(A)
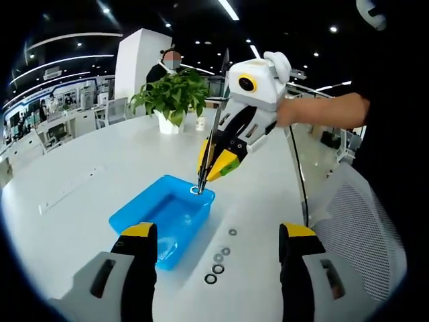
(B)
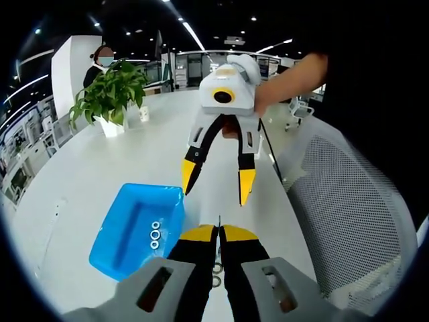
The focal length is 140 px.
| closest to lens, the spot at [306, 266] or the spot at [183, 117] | spot at [306, 266] |
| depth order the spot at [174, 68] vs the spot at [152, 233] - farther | spot at [174, 68] |
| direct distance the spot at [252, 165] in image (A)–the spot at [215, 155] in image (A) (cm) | 31.2 |
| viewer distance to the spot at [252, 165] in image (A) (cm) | 48.3 |
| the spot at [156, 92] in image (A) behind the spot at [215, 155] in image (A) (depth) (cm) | 35.2 |
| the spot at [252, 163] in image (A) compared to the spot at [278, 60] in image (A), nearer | spot at [278, 60] in image (A) |
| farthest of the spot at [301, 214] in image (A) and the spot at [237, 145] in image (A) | spot at [301, 214] in image (A) |
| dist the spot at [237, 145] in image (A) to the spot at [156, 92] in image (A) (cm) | 56.3 |
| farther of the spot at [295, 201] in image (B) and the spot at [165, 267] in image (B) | spot at [295, 201] in image (B) |
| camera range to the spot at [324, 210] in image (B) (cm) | 19.3 |
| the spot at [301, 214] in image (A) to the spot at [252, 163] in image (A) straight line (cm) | 25.9 |
